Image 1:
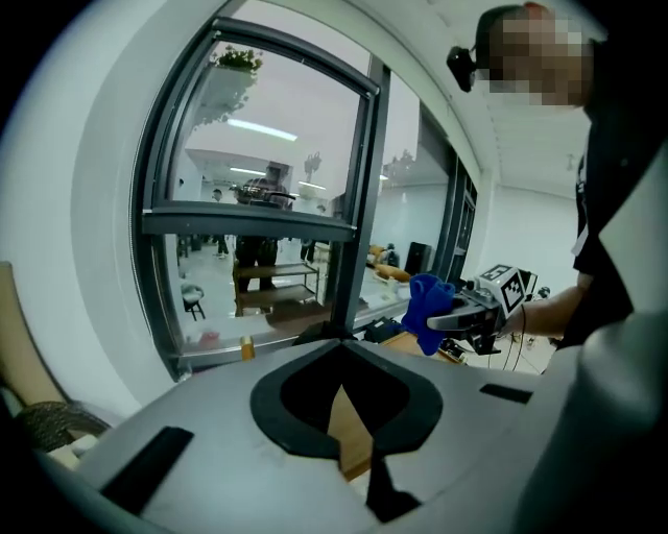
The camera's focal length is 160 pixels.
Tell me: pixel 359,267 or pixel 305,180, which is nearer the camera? Pixel 305,180
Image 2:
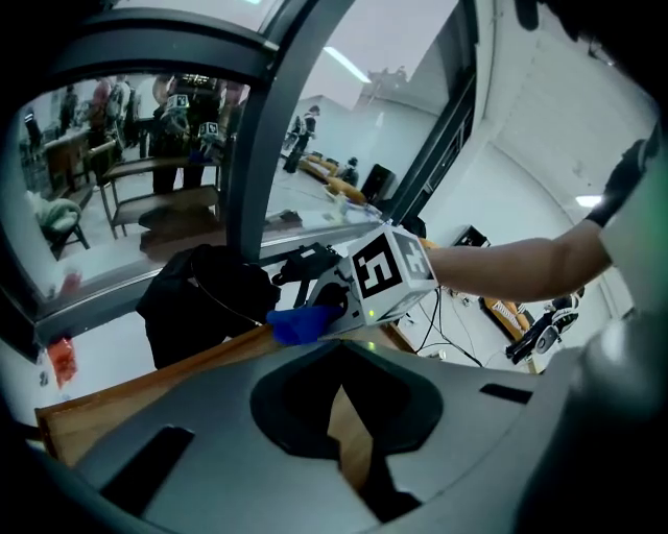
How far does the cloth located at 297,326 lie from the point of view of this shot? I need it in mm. 193 millimetres
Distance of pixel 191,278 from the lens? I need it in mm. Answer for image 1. 605 millimetres
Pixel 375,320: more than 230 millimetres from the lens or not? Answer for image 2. Nope
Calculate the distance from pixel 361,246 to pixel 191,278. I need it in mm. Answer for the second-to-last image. 867 millimetres
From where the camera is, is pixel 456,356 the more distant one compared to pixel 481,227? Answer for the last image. Nope
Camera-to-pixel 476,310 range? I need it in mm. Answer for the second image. 2129 millimetres
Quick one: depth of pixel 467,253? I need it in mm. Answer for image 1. 2318 millimetres
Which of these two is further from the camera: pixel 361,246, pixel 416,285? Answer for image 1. Pixel 361,246
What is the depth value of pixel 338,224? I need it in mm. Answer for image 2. 1209 millimetres
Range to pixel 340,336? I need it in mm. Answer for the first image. 785 millimetres
